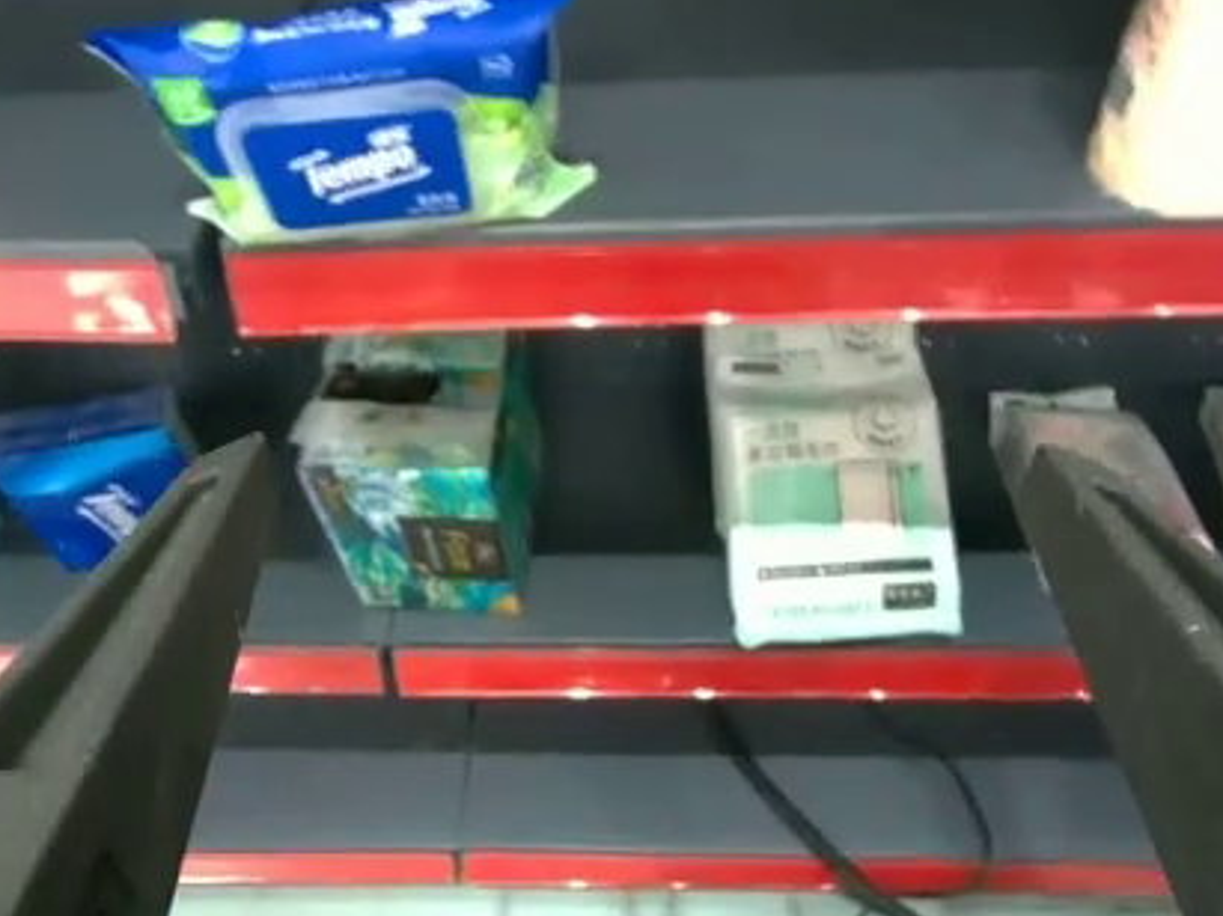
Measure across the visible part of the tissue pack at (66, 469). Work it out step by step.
True size ≈ 13.6 cm
Opposite edges: (18, 513), (156, 391)
Apparent size = √((156 - 18)² + (513 - 391)²) = 184 px
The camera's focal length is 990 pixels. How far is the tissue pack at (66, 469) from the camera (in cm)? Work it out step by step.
Distance = focal length × true size / apparent size = 990 × 13.6 / 184 = 73.2 cm
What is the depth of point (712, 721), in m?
1.08
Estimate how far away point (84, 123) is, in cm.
53.1
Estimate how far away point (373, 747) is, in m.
1.06
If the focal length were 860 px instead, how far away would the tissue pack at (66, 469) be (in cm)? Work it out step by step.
Distance = focal length × true size / apparent size = 860 × 13.6 / 184 = 63.6 cm
